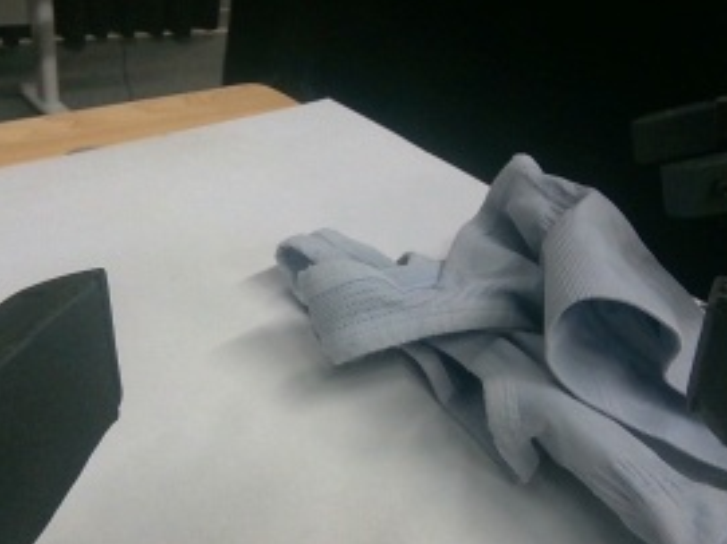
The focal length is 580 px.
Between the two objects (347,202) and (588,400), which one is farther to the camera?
(347,202)

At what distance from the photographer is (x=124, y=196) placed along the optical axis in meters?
0.38

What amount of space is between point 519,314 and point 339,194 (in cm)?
19.5

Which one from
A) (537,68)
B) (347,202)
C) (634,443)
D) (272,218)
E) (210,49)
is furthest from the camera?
(210,49)

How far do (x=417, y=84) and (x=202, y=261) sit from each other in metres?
0.77

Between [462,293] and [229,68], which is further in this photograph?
[229,68]

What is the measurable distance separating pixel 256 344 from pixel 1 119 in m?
1.67

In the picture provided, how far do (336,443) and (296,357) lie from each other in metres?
0.05

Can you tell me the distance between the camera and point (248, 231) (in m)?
0.38

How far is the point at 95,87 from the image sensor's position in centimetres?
190.3

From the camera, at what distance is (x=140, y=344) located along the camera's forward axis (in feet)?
0.93

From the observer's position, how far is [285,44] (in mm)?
1343

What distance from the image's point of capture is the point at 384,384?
304 millimetres

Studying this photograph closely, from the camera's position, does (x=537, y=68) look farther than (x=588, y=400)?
Yes

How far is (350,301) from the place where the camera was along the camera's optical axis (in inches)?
11.07

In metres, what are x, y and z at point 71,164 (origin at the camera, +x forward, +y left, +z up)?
(0.393, 0.200, 0.074)

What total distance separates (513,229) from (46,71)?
1694mm

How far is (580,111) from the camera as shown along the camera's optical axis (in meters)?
0.80

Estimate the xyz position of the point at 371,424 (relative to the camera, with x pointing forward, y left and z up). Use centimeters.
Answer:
(28.0, -0.4, -7.4)

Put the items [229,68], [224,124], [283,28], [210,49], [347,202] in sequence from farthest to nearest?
[210,49], [229,68], [283,28], [224,124], [347,202]

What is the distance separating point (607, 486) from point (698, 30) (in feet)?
2.11

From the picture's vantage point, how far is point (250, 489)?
9.35 inches

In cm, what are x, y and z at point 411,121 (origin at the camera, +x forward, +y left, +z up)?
(104.6, -8.6, 26.9)
